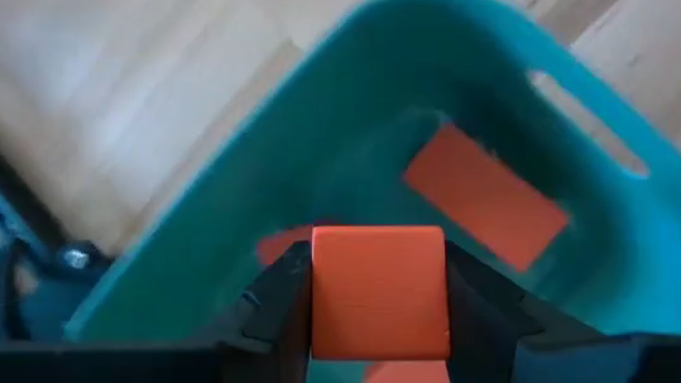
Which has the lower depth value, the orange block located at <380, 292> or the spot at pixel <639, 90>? The orange block located at <380, 292>.
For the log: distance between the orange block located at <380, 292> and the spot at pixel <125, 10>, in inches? 8.8 inches.
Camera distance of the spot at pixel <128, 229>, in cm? 23.5 centimeters.
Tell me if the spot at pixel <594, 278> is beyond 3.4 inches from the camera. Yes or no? Yes.
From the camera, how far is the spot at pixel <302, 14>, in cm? 20.4 centimeters.
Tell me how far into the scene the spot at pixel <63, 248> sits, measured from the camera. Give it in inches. 8.6 inches.
